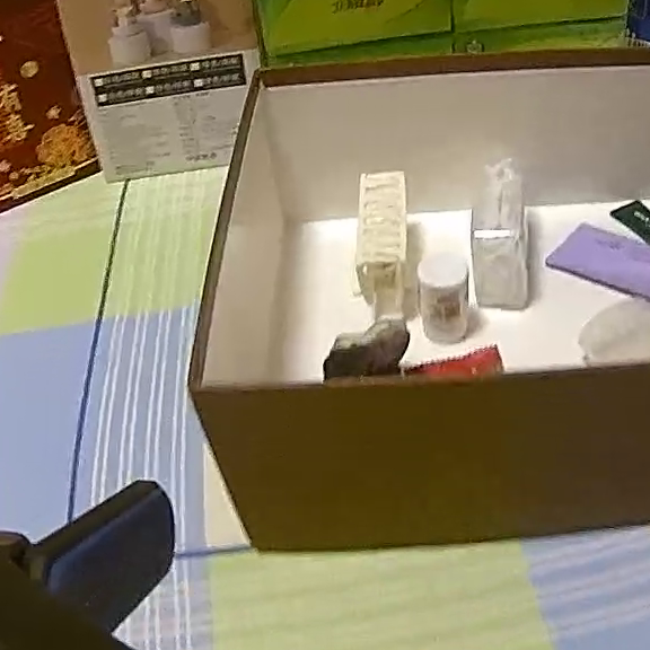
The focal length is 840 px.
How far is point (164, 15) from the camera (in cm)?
51.5
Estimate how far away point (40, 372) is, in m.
0.458
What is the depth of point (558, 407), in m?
0.313
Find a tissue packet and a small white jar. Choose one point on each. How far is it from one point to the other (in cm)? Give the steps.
Tissue packet: pixel (500, 246), depth ≈ 45.8 cm
Small white jar: pixel (444, 297), depth ≈ 44.5 cm
Offset across the image ≈ 4.1 cm
Depth offset = 45.8 - 44.5 = 1.3 cm
Straight-line distance = √(offset across the image² + depth offset²) = √(4.1² + 1.3²) = 4.3 cm
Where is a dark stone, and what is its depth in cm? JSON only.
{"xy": [365, 353], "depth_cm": 40.2}
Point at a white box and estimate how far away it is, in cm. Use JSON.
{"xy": [148, 54], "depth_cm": 53.2}
